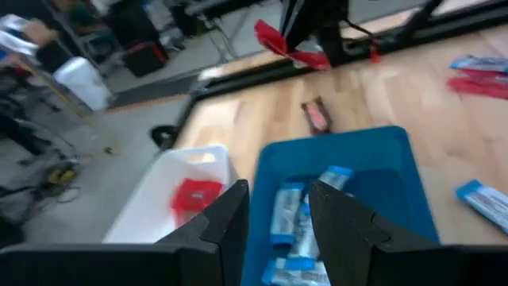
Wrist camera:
Prompt: Along the approach axis only, how far from the fingertips to the blue tray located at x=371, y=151? Use a full sentence.
Response: Ignoring sideways offset, the blue tray is ahead of the fingertips along the tool axis by 21.6 centimeters.

Prompt: Which way, and how far, should the hand shift sideways to be centered on the blue tray? Use a full sentence.
Response: The lateral offset of the blue tray from the gripper fingertips is 13.9 centimeters to the right.

